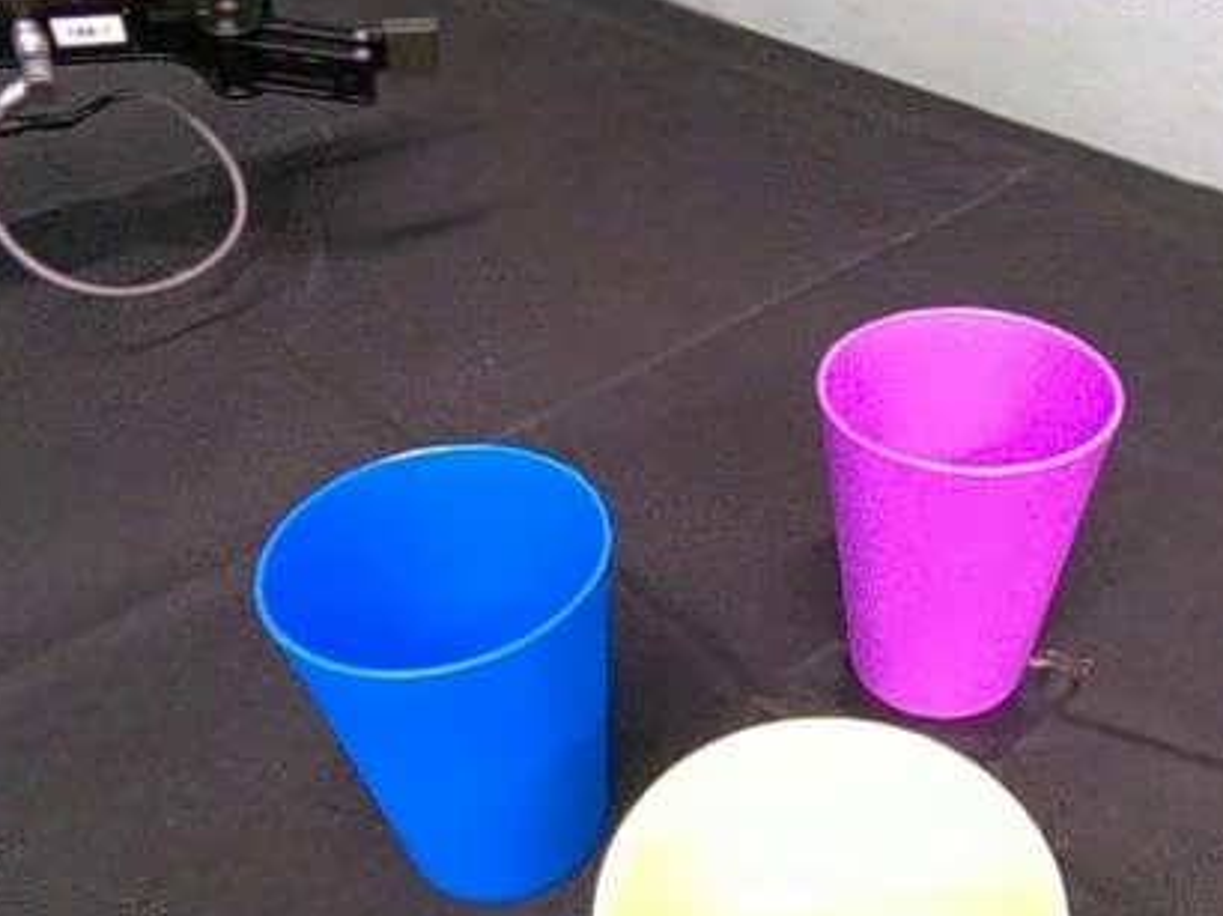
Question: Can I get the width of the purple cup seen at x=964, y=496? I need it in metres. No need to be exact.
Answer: ~0.05 m

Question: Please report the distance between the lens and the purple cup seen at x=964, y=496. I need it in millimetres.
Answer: ~228 mm

